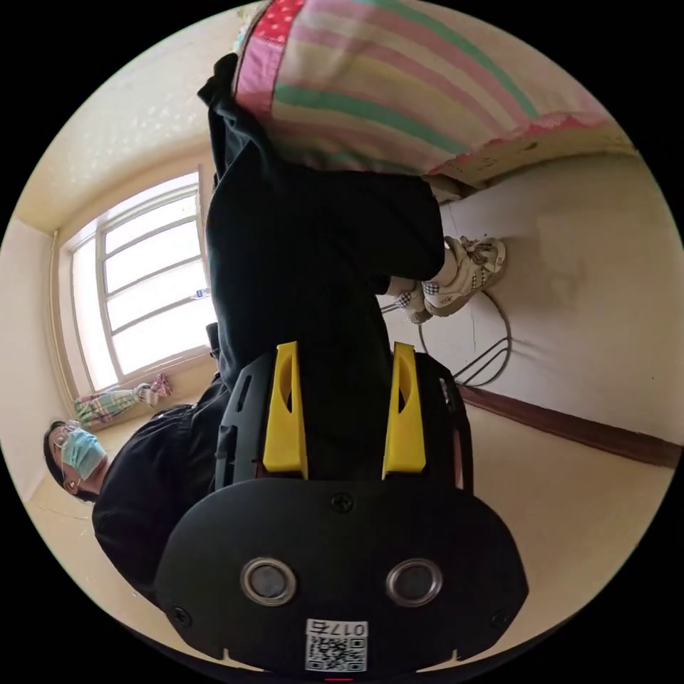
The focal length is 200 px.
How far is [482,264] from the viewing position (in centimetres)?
35.8

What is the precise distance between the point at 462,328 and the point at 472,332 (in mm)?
43

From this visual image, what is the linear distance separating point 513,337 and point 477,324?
0.127 metres

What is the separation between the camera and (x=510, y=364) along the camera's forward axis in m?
0.452

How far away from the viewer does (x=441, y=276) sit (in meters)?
0.362

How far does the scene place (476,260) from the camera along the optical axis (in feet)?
1.166

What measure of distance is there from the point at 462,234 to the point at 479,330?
303 mm

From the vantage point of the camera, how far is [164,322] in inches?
55.79

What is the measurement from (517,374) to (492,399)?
123 mm

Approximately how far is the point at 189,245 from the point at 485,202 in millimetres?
2195

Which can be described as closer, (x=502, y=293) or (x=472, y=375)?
(x=502, y=293)

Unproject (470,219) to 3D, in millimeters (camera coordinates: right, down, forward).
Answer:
(380, -383, 426)

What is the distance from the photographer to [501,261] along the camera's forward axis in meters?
0.346

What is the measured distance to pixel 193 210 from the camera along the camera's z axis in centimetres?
132.9

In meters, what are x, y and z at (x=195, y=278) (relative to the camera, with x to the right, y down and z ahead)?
(-1.363, -0.683, 1.489)

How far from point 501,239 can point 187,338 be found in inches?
87.38

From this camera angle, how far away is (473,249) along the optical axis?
1.164 feet

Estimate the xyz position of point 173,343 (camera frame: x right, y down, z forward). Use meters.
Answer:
(-1.593, -0.076, 1.484)

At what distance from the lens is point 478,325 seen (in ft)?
1.731
